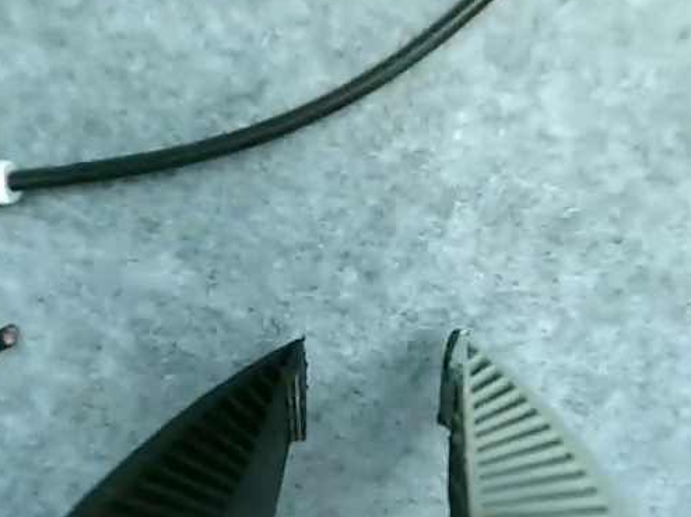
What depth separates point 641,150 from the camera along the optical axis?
0.114 metres

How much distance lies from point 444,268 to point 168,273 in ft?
0.178

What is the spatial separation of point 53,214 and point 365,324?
6.4cm

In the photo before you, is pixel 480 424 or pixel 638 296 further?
pixel 638 296

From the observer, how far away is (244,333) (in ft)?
0.425

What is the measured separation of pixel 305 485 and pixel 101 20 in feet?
0.348

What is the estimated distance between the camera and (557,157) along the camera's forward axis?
0.375ft

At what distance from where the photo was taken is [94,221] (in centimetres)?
12.0

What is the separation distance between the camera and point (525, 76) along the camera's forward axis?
10.9cm

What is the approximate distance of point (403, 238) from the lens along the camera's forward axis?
0.121 m

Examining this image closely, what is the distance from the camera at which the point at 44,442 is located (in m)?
0.142

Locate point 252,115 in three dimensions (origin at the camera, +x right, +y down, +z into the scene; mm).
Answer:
(-16, -25, 112)

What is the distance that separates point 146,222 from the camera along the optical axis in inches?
4.72

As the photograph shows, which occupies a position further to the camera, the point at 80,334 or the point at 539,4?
the point at 80,334

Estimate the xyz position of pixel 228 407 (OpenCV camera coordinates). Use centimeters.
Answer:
(-2.0, 2.5, 10.7)

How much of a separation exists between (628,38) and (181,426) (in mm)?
97

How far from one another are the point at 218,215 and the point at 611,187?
0.239 feet

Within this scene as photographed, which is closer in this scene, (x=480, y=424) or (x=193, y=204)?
(x=480, y=424)

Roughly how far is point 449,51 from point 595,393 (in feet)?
0.257

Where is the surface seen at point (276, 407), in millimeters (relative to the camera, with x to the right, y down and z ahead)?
(-12, 26, 111)

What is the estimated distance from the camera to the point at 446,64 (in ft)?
0.354
